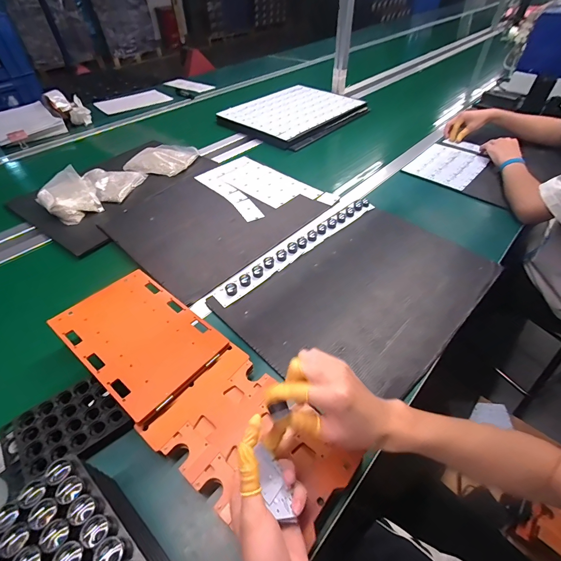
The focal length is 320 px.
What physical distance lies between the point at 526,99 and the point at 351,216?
105.0 centimetres

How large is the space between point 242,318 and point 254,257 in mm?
172

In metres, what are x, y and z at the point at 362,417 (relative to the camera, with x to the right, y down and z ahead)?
(0.082, 0.137, 0.316)

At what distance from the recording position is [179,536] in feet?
1.176

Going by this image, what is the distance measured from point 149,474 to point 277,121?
43.18 inches

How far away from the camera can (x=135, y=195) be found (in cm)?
82.9

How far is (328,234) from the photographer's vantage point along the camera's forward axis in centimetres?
72.3

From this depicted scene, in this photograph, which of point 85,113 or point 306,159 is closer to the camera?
point 85,113

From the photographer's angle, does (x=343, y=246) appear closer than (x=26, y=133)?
Yes

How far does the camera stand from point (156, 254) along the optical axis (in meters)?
0.677

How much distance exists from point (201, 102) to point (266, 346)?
1231 mm

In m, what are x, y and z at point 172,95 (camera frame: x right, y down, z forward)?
(-0.477, -0.815, 1.398)

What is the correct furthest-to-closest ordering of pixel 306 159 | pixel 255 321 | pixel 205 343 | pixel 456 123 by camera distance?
1. pixel 306 159
2. pixel 456 123
3. pixel 255 321
4. pixel 205 343

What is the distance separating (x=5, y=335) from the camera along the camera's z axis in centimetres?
68.0

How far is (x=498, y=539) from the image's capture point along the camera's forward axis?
2.271 ft

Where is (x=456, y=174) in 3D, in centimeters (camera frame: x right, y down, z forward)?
(49.3, -29.7, 89.0)

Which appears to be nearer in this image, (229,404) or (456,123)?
(229,404)

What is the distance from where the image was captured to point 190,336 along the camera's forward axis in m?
0.484

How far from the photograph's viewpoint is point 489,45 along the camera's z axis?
1.923 m

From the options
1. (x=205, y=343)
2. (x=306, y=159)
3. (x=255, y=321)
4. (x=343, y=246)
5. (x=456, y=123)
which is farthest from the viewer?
(x=306, y=159)

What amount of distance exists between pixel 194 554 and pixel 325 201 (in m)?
0.731

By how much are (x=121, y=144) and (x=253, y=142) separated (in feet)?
1.734

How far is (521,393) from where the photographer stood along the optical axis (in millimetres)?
1060
